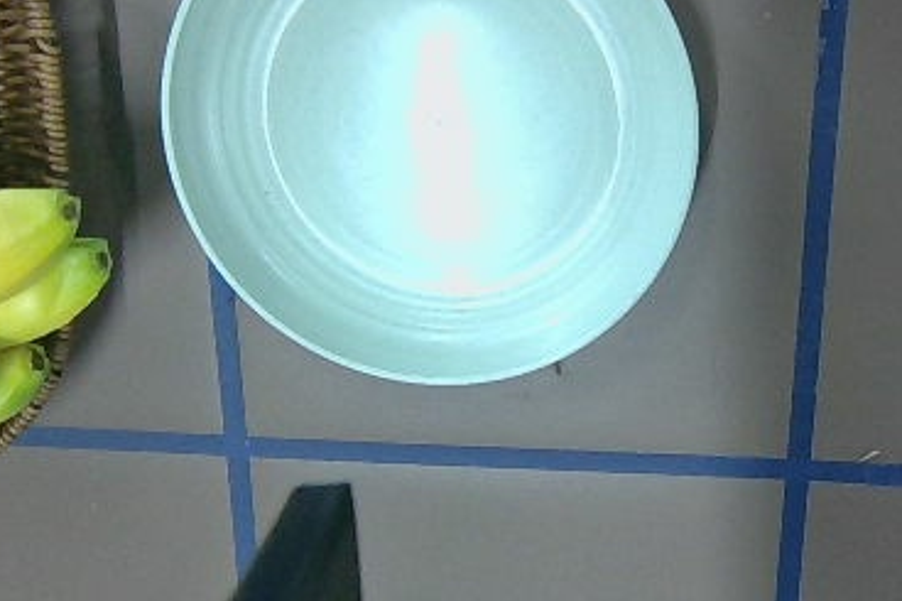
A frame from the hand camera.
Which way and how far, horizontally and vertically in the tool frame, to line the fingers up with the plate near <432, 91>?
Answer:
3.5 inches left; 1.2 inches up
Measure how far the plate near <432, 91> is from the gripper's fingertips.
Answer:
11.8 inches
